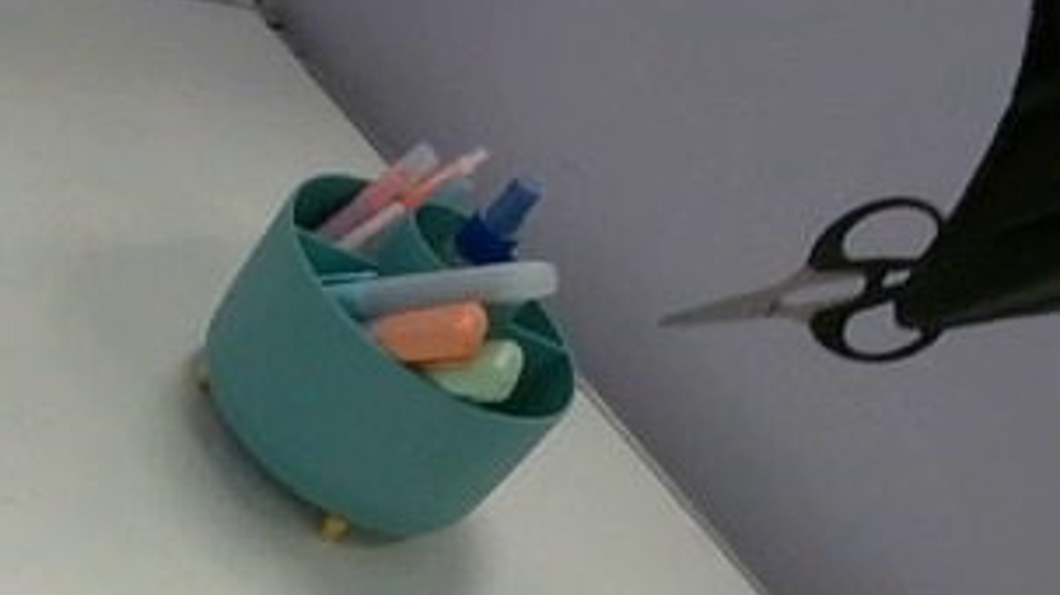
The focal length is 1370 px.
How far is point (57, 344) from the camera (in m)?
0.556
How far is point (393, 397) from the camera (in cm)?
52.7
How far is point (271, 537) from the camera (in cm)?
55.7
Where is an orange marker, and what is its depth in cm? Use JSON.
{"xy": [439, 334], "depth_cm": 50.9}
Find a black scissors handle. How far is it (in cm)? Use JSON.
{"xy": [883, 274], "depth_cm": 46.9}
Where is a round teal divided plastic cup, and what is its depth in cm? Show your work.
Position in the image: (344, 425)
Edges: (258, 245), (504, 474)
Span in pixels = √((504 − 258)² + (474 − 245)²) = 336 px
Real span ≈ 13.7 cm
Depth = focal length × real span / span in pixels = 1370 × 13.7 / 336 = 55.9 cm
